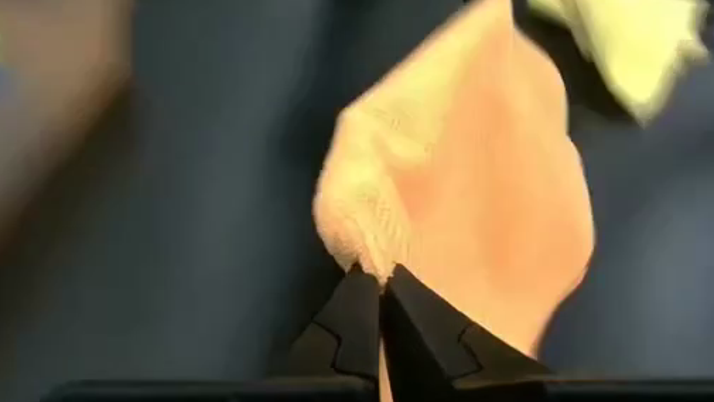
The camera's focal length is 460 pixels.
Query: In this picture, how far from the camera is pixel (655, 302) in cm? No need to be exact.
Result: About 28 cm
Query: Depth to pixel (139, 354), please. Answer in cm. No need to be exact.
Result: About 19 cm
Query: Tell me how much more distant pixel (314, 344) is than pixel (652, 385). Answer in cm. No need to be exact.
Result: About 3 cm
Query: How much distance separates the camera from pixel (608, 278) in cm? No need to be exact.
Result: About 28 cm
